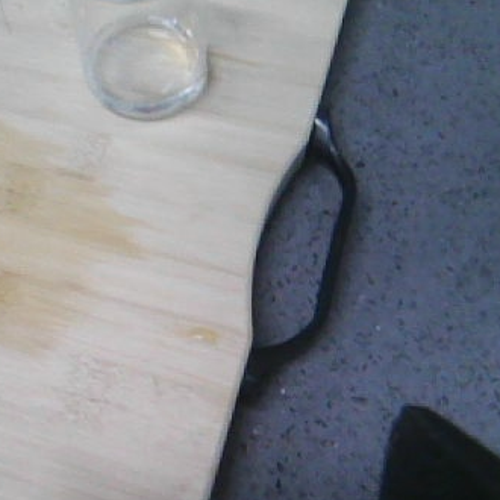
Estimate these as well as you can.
What about the black handle at (265, 359), within 0.069 m of the jaw tips?
Options: No | Yes
Answer: No
